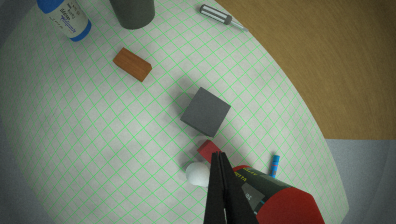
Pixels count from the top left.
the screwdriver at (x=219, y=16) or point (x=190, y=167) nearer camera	point (x=190, y=167)
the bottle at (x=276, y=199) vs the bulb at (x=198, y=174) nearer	the bottle
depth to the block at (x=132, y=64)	0.190 meters
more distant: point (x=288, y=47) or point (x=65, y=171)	point (x=288, y=47)
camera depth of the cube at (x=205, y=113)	0.173 meters
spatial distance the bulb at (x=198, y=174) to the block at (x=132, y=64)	0.167 meters
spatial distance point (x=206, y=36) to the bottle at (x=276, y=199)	0.239 meters
